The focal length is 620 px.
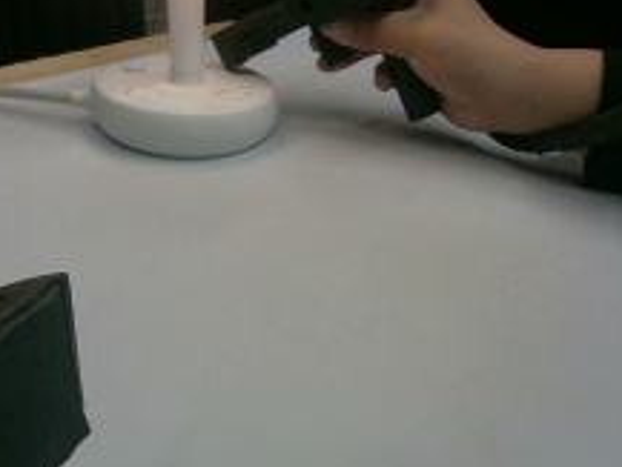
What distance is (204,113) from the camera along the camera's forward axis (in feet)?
1.21

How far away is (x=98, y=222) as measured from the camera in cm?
31.2

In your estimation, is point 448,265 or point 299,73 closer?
point 448,265

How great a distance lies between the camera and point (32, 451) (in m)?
0.08

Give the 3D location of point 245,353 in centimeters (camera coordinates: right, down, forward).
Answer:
(-2.5, 4.7, 23.8)

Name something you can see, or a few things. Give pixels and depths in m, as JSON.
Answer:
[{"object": "lamp", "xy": [182, 90], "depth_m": 0.395}]

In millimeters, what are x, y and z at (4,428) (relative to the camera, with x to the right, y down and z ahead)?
(-37, 23, 73)

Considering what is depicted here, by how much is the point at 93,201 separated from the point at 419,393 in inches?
7.82

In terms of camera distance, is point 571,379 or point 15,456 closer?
point 15,456

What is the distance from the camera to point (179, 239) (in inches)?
11.96

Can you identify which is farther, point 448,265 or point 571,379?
point 448,265

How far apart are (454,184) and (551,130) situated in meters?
0.07

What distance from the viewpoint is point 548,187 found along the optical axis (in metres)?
0.39

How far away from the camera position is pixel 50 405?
3.24 inches

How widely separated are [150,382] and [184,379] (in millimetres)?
12

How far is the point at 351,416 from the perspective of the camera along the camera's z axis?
215 millimetres

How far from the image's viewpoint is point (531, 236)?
0.34 meters

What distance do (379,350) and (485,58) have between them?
8.07 inches
